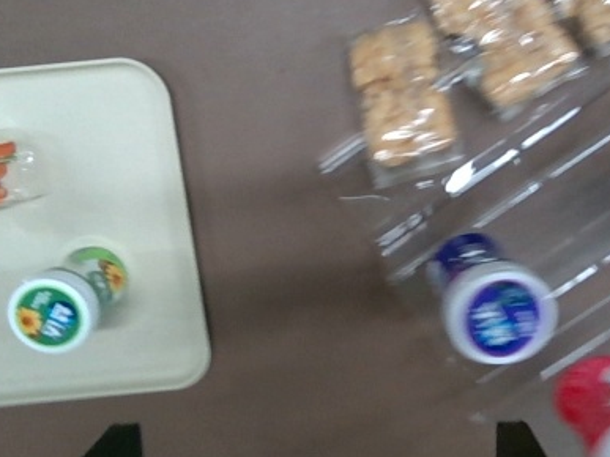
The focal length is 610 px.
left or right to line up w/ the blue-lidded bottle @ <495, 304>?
right
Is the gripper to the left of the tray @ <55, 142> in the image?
No.
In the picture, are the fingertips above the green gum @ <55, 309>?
No.
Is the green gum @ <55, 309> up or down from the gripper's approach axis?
down
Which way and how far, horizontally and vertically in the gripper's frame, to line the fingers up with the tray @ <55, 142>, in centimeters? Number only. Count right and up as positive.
(-22.4, 7.2)
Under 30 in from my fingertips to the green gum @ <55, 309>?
Yes.
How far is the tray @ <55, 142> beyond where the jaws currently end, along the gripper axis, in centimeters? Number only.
31.2
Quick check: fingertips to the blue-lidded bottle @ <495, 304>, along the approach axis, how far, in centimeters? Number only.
16.5
